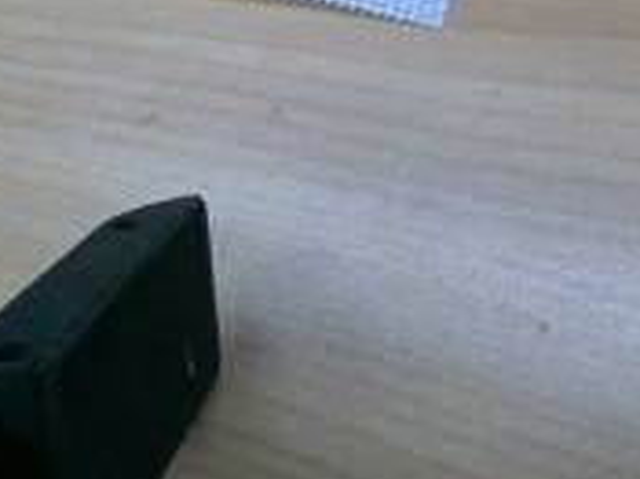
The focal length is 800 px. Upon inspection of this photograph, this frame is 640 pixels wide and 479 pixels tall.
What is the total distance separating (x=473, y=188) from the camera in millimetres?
114

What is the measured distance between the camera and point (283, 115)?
0.12m

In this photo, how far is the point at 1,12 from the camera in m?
0.14

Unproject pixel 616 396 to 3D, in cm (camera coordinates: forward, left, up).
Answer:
(9.8, -3.8, -2.0)

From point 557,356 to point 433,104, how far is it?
43 millimetres

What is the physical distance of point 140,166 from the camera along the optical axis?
124 millimetres

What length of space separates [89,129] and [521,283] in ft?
0.23

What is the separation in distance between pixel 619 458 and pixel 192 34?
92 millimetres

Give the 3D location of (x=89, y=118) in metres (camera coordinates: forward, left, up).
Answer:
(0.129, 0.034, 0.019)

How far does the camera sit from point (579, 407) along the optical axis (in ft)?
0.32

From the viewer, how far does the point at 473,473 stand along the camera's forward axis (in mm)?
98

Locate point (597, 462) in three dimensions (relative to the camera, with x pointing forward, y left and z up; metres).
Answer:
(0.096, -0.034, -0.028)

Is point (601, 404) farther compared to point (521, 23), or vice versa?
point (521, 23)

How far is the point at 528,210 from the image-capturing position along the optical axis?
0.11 meters

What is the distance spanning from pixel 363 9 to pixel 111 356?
8.0 cm

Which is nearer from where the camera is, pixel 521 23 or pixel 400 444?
pixel 400 444

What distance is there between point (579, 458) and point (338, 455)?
0.098ft

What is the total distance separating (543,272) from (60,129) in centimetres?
7.6

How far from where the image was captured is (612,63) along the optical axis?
0.390 feet

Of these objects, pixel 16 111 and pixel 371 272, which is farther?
pixel 16 111

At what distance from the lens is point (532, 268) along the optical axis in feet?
0.35
